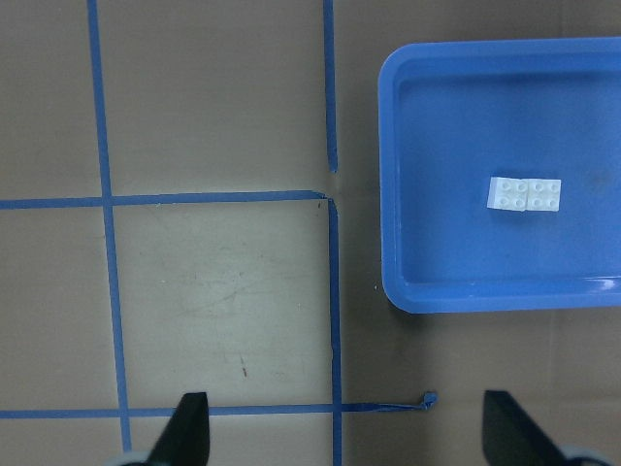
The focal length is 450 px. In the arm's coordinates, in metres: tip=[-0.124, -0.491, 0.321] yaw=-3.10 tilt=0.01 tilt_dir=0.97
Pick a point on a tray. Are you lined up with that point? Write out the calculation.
Tray: pixel (473, 112)
Spot straight below the gripper: (327, 252)
Gap right in the image ≈ 0.153 m
Gap up in the image ≈ 0.146 m
Image right, in the arm's axes = (cos(yaw), sin(yaw)) = (cos(-3.10), sin(-3.10)) = (-0.999, -0.042)
Image up, in the arm's axes = (-sin(yaw), cos(yaw)) = (0.042, -0.999)
Move = gap right × image right + gap up × image up = 0.153 × (-0.999, -0.042) + 0.146 × (0.042, -0.999) = (-0.147, -0.152) m
Target = tip + move = (-0.124, -0.491) + (-0.147, -0.152) = (-0.271, -0.643) m
Length of the move = √((-0.147)² + (-0.152)²) = 0.211 m
Lined up (within 0.02 m)? 0.211 ≥ 0.02, so no
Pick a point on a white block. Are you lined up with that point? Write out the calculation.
White block: pixel (507, 191)
Spot straight below the gripper: (327, 252)
Gap right in the image ≈ 0.186 m
Gap up in the image ≈ 0.063 m
Image right, in the arm's axes = (cos(yaw), sin(yaw)) = (cos(-3.10), sin(-3.10)) = (-0.999, -0.042)
Image up, in the arm's axes = (-sin(yaw), cos(yaw)) = (0.042, -0.999)
Move = gap right × image right + gap up × image up = 0.186 × (-0.999, -0.042) + 0.063 × (0.042, -0.999) = (-0.183, -0.071) m
Target = tip + move = (-0.124, -0.491) + (-0.183, -0.071) = (-0.307, -0.562) m
Length of the move = √((-0.183)² + (-0.071)²) = 0.196 m
Lined up (within 0.02 m)? 0.196 ≥ 0.02, so no
